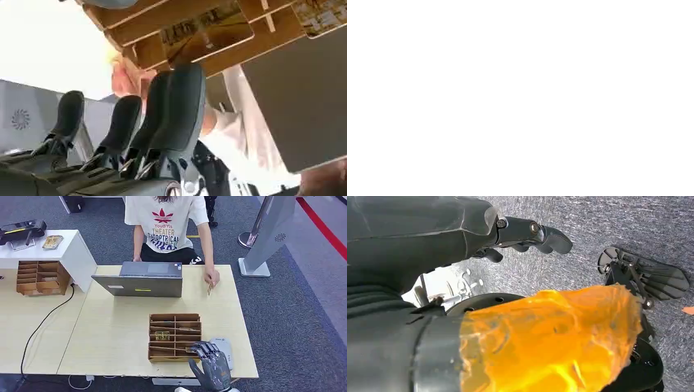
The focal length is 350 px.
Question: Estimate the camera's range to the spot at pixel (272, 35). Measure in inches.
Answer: It's 10.7 in away.

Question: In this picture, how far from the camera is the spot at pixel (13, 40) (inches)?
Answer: I'd estimate 14.5 in.

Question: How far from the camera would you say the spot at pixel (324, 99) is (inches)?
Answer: Roughly 14.4 in.

